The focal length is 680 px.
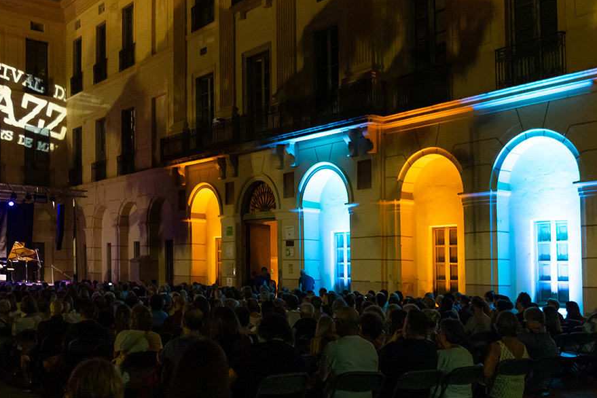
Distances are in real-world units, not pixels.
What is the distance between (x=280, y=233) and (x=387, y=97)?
182 inches

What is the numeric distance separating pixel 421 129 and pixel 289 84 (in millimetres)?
4503

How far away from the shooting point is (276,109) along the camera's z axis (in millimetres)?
18145

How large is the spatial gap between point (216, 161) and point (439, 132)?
764 centimetres

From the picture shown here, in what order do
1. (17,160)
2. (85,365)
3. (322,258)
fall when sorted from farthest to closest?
(17,160) → (322,258) → (85,365)

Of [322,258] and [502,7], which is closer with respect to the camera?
[502,7]

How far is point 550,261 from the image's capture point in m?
13.5

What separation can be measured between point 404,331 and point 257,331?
1858 mm

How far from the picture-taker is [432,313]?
8.97 metres

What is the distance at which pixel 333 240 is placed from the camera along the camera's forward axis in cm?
1771

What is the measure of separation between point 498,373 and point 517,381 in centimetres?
35

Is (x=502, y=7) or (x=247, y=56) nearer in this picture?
(x=502, y=7)

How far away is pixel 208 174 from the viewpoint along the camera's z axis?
2047cm

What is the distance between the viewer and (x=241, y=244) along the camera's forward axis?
19.2 meters

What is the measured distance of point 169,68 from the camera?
22858 mm

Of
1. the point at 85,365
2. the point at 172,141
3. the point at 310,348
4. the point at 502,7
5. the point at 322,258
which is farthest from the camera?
the point at 172,141

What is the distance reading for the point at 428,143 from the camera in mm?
14770

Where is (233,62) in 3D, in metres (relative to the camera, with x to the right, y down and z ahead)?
(-1.92, -4.02, 20.10)

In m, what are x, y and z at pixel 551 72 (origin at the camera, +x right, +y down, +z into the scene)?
(4.72, -2.37, 12.98)

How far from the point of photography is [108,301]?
405 inches

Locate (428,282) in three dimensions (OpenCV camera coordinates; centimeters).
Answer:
(299, 193, 1576)

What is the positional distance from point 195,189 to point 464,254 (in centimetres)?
936
